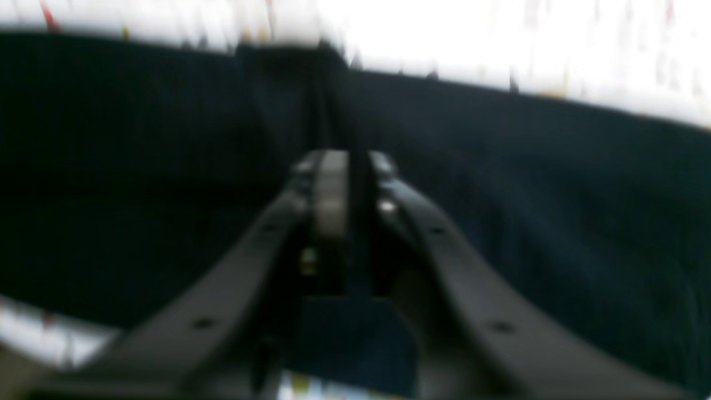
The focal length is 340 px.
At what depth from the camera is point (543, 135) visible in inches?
7.75

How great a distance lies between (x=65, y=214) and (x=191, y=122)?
0.093 metres

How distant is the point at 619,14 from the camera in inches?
8.30

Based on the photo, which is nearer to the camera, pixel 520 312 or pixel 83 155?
pixel 520 312

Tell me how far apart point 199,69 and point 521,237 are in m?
0.212

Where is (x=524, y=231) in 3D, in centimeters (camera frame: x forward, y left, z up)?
(19.6, -9.8, -1.9)

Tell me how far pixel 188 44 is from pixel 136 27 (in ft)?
0.131

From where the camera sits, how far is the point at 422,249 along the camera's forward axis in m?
0.077

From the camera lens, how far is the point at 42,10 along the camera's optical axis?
22.7cm

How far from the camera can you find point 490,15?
0.215 m

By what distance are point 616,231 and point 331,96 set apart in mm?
185

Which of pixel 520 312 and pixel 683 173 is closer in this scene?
pixel 520 312

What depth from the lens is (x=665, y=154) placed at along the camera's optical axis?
19.5cm

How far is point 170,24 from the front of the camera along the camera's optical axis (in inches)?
8.86

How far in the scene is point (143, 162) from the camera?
7.70 inches

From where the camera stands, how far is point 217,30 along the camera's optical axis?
223 mm

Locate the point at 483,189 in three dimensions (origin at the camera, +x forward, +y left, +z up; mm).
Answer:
(197, -74, 6)

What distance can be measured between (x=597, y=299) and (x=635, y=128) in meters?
0.103

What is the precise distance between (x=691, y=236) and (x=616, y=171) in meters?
0.058

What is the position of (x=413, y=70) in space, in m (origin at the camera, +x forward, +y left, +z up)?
(0.212, -0.036, 0.081)

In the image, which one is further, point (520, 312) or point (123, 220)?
point (123, 220)
